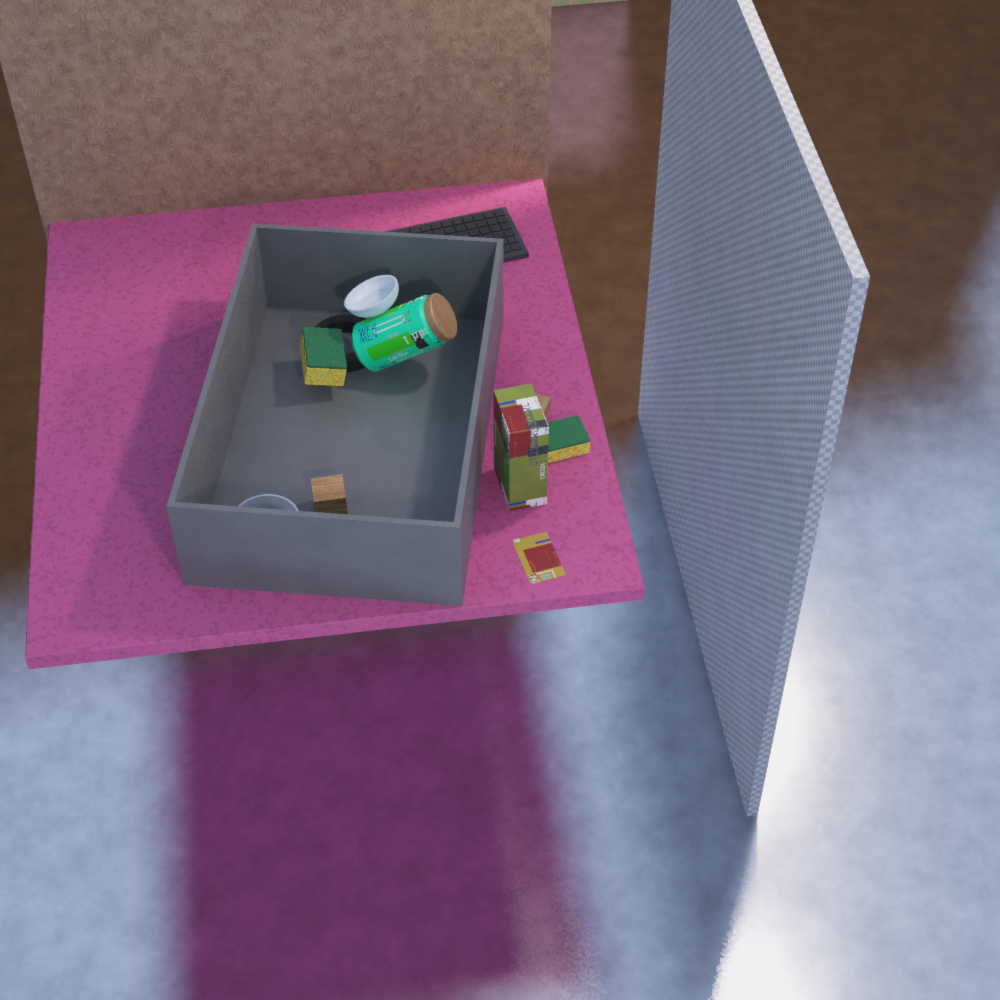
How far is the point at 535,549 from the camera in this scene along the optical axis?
2479mm

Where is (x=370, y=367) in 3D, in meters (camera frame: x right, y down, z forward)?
(-0.203, -0.207, 2.670)

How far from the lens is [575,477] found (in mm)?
2573

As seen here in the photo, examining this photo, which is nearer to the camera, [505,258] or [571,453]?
[571,453]

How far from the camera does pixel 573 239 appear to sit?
3.954m

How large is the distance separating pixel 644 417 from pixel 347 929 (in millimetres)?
1248

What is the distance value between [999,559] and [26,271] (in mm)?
2219

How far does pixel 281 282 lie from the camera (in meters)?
2.782

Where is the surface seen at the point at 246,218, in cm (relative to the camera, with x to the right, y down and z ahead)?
(-44.3, -49.2, 298.1)

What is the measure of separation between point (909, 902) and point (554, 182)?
78.18 inches

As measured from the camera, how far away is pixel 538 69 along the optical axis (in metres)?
2.880

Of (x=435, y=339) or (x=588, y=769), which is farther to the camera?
(x=588, y=769)

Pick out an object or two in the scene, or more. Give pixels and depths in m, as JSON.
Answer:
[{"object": "box", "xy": [520, 446], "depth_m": 2.429}]

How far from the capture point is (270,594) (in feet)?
7.961

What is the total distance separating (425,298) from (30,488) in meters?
1.208

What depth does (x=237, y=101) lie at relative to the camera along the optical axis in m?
2.845

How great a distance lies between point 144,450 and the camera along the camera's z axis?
8.575 ft

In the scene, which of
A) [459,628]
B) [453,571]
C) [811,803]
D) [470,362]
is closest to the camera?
[453,571]
